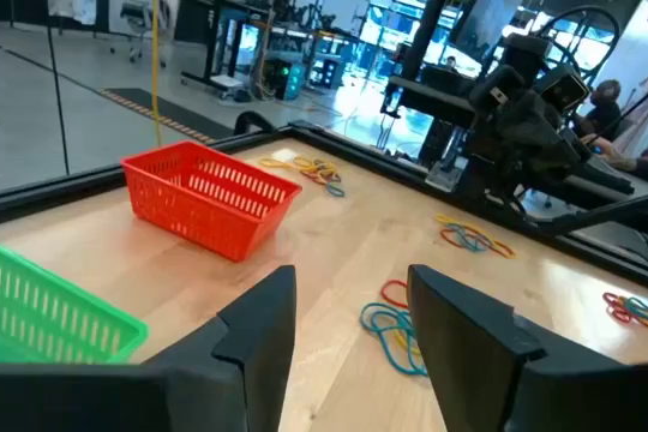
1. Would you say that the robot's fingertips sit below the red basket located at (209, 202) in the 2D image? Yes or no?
Yes.
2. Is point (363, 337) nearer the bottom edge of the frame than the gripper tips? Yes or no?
Yes.
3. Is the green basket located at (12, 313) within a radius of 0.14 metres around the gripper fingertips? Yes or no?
no
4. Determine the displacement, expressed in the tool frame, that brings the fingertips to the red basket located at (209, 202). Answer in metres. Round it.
Move the gripper 0.10 metres left, 0.05 metres down and 0.23 metres forward.
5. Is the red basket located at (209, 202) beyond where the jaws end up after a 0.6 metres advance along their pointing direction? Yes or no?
no
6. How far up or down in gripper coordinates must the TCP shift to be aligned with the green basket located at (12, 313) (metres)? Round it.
It's 0.07 metres down.
